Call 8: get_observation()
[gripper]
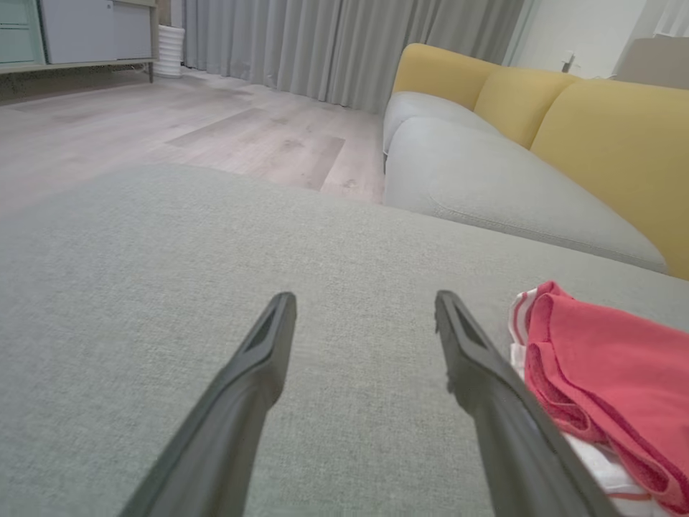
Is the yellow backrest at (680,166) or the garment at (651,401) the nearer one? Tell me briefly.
The garment, I think.

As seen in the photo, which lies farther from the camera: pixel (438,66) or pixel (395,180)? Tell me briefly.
That would be pixel (438,66).

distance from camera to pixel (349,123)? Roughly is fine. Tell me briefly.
2.9 metres, roughly.

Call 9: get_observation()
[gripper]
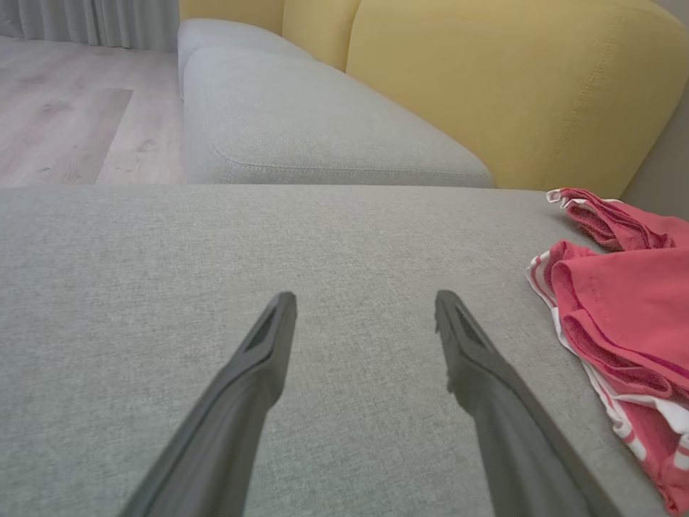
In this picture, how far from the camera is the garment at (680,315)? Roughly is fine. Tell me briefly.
The garment at (680,315) sits about 0.2 metres away.

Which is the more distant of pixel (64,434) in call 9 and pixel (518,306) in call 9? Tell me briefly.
Pixel (518,306) in call 9 is the more distant one.

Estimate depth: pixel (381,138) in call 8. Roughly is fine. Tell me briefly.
Roughly 2.7 metres.

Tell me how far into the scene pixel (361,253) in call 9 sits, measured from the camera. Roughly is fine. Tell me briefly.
0.3 metres, roughly.

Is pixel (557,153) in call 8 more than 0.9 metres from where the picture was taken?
Yes.

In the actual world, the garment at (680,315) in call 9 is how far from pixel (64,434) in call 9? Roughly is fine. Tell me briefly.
I'd say 0.3 metres.

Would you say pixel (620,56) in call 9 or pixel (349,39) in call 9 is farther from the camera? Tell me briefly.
Pixel (349,39) in call 9, it's more distant.

